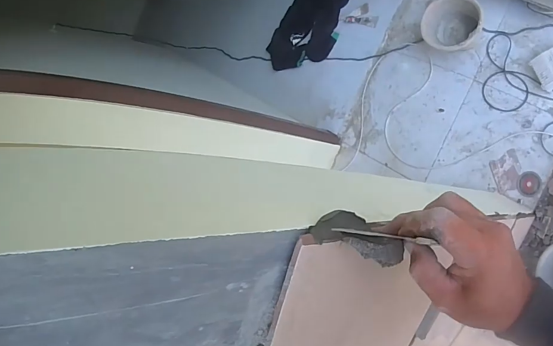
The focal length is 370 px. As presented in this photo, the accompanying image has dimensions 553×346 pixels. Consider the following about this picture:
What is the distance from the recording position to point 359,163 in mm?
1670

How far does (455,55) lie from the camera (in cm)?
136.4

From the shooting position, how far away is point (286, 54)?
2030mm

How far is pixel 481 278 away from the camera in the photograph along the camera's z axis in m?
0.214

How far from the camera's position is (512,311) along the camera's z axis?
0.219 meters

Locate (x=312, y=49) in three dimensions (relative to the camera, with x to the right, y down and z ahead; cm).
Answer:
(15.9, -67.1, 192.7)

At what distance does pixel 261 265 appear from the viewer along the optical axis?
27.6 cm

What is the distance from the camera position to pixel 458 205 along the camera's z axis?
26.0cm

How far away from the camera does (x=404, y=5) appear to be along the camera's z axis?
1.572 m

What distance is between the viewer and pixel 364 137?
166.9 centimetres

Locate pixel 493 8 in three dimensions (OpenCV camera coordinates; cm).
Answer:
(82.5, -72.6, 122.5)

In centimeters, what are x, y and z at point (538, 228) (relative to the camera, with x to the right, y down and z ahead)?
(95.7, 18.8, 109.5)
